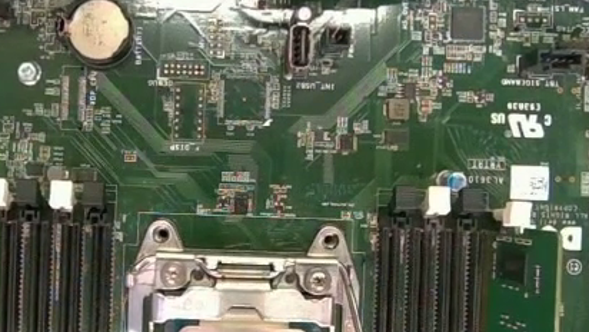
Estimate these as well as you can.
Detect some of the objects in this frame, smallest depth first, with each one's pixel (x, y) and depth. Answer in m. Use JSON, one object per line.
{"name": "silver screw", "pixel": [172, 275], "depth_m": 0.182}
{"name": "silver screw", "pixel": [319, 281], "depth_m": 0.182}
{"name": "silver screw", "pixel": [29, 73], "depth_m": 0.188}

